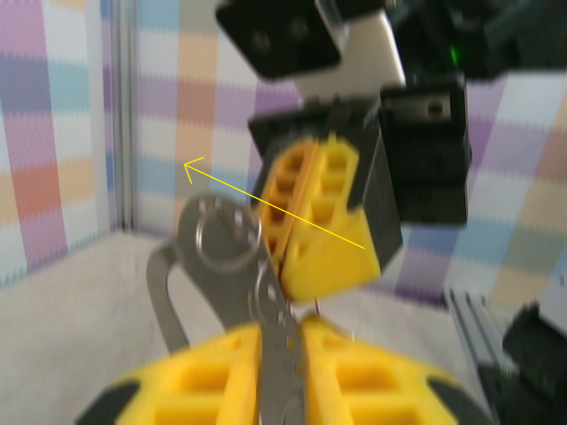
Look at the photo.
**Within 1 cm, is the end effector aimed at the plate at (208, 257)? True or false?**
False

